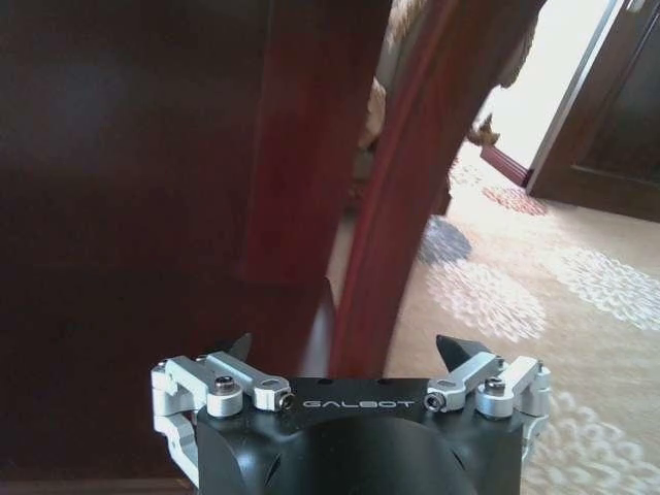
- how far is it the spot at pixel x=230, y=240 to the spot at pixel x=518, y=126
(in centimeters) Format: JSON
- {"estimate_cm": 175.8}
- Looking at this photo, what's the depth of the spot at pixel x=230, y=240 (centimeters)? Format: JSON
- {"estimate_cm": 80.5}
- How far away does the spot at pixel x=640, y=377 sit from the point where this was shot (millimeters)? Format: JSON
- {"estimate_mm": 929}
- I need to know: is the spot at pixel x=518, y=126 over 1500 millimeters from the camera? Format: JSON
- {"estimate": true}
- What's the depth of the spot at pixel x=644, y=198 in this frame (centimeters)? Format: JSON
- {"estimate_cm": 181.3}
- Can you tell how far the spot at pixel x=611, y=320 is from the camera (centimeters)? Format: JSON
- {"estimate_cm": 110.8}
